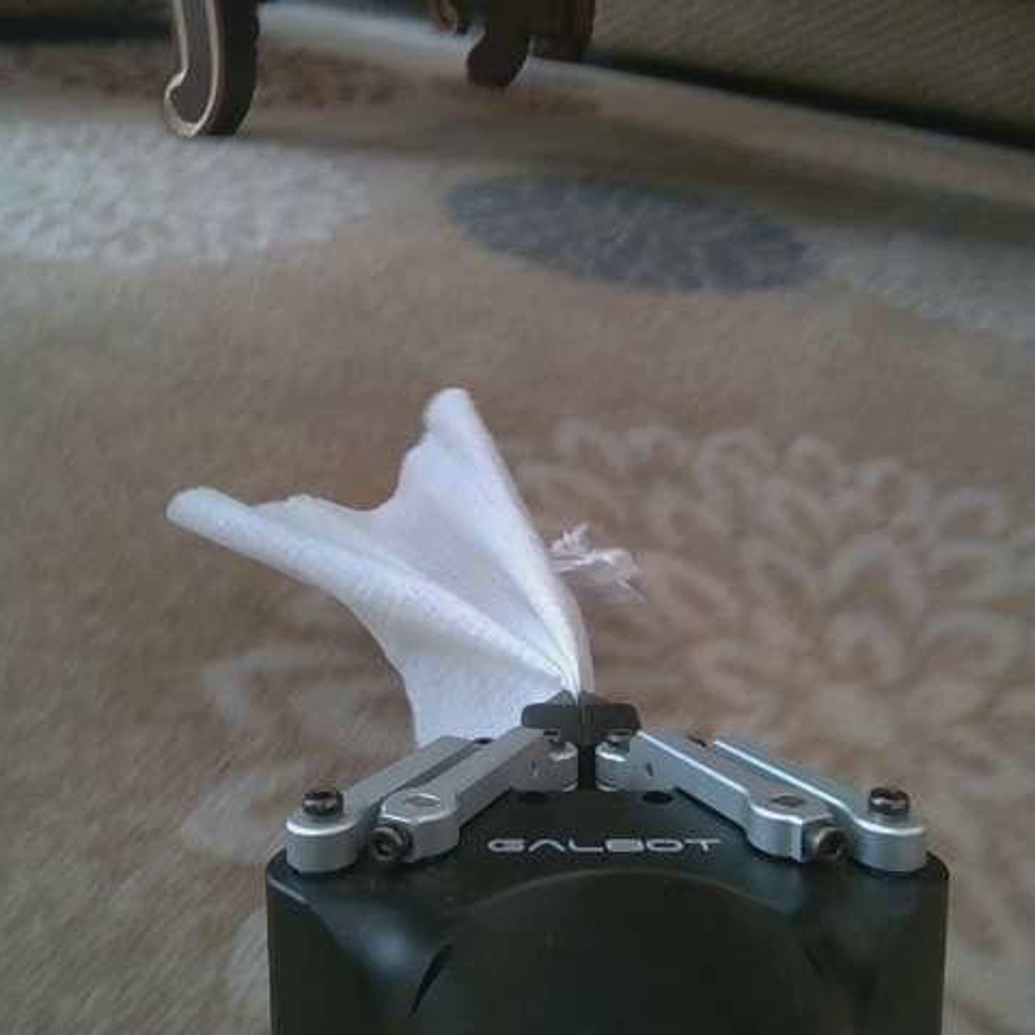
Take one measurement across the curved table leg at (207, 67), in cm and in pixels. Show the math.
Physical size ≈ 7.9 cm
Endpoints: (177, 66), (255, 71)
Apparent size = √((255 − 177)² + (71 − 66)²) = 78 px
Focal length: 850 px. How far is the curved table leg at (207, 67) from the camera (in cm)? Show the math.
Depth = focal length × physical size / apparent size = 850 × 7.9 / 78 = 86.1 cm
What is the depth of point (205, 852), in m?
0.24
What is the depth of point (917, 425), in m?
0.52
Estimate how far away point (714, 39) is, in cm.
167.4
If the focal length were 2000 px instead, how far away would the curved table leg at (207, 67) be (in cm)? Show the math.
Depth = focal length × physical size / apparent size = 2000 × 7.9 / 78 = 202.6 cm
